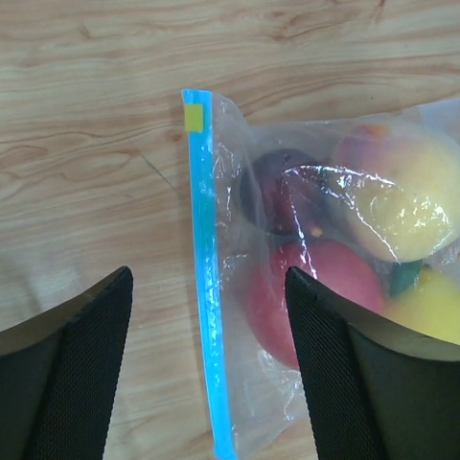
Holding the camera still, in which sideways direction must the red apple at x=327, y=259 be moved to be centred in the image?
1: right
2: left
2
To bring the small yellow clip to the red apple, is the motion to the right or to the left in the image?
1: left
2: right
2
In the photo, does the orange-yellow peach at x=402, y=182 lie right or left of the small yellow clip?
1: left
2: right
2
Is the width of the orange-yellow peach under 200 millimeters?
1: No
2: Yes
2
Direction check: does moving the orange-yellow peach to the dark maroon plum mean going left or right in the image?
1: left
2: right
1
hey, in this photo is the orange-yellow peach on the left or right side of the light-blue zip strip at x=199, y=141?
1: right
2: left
1
